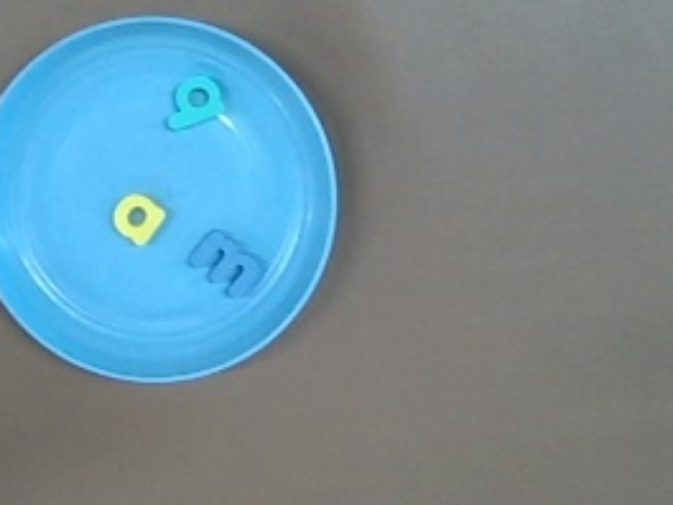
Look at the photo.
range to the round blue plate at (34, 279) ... 534 millimeters
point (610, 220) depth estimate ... 580 millimeters
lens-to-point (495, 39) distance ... 555 millimeters
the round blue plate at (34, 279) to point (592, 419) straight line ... 326 millimeters
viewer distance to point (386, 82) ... 551 millimeters
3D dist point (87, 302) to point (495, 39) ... 269 millimeters
